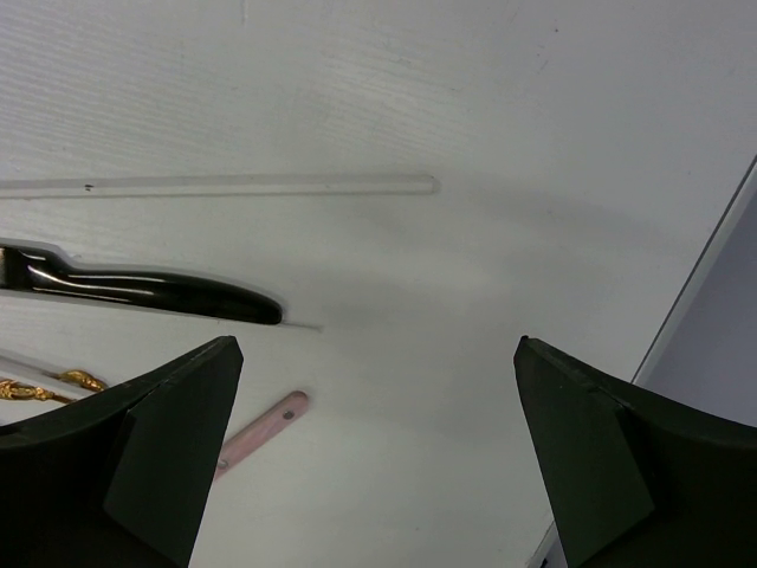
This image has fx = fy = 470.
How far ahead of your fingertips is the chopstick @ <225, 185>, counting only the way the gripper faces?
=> 79 mm in the pointing direction.
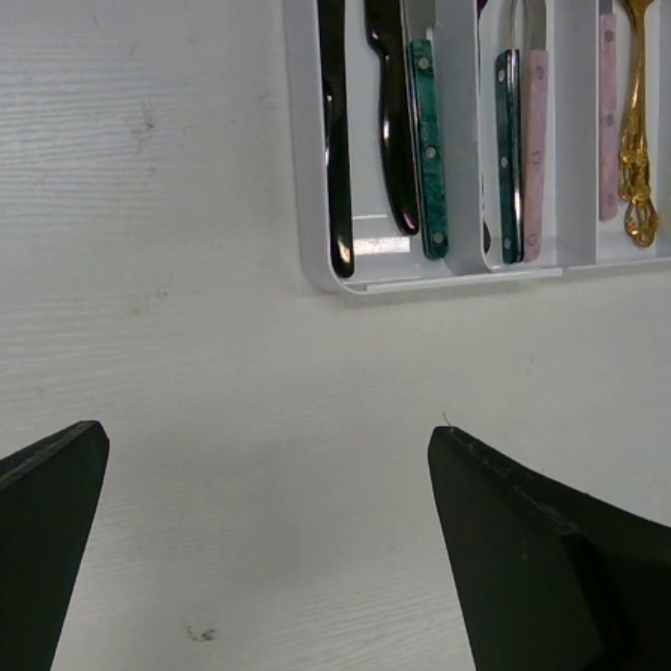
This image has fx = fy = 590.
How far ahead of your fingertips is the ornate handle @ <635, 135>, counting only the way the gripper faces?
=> 256 mm in the pointing direction.
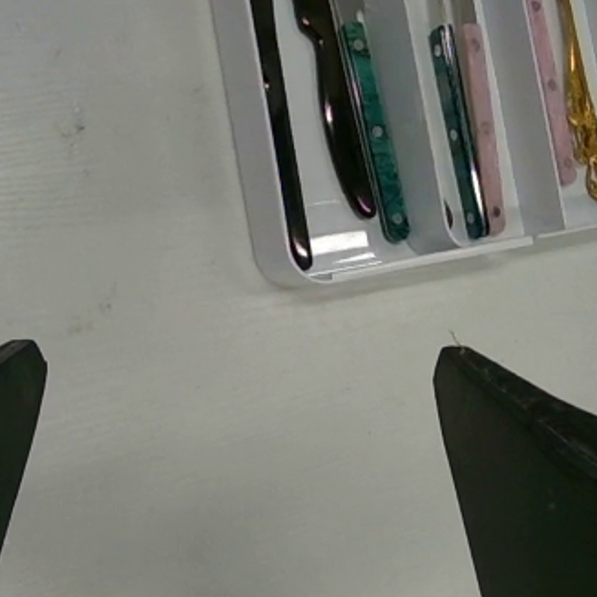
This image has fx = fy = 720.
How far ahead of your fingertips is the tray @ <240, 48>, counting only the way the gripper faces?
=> 218 mm in the pointing direction.
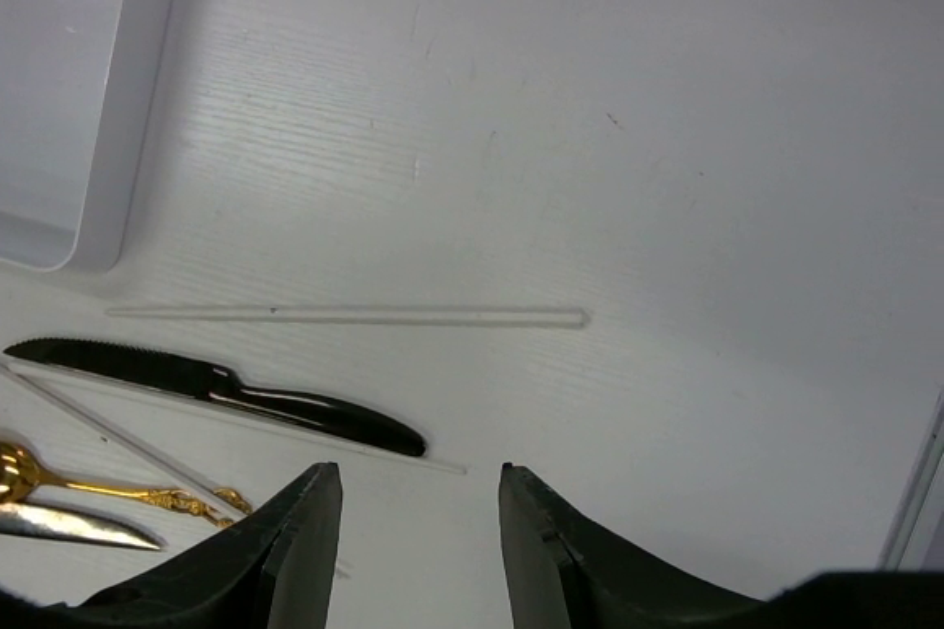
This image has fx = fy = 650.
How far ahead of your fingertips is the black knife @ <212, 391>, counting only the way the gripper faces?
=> 122 mm in the pointing direction.
